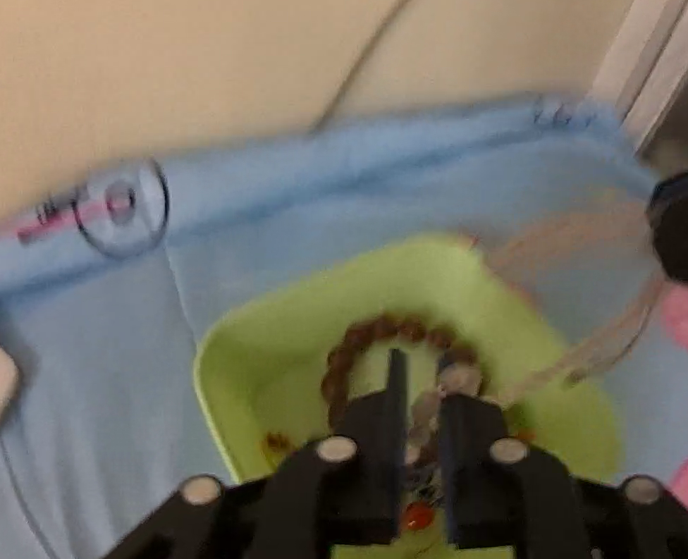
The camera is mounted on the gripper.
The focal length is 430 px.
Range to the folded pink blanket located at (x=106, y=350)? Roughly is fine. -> No folded pink blanket in view.
how far away is the light green tray located at (x=244, y=376) from the camera in this shot
Roughly is fine. -> 22 centimetres.
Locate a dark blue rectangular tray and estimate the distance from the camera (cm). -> Dark blue rectangular tray not visible.
Distance of pixel (x=629, y=402) relative to pixel (x=195, y=7)? Roughly is fine. -> 38 centimetres.
Find the blanket and give the pixel. -> (x=96, y=454)
